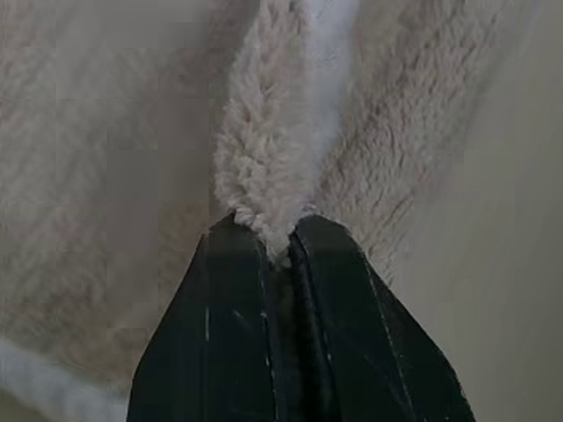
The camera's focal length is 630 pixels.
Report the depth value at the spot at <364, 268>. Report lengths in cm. I'd estimate 7.4cm.
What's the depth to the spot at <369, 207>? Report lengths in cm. The camera is 11.8cm from the spot at <369, 207>.
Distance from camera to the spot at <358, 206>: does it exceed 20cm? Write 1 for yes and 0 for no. 0
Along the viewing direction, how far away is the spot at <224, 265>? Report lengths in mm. It's about 74mm away.
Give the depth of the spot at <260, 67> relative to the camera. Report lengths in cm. About 9.1cm from the camera.
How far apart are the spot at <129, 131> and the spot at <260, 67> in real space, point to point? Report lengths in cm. Looks like 4.4cm.
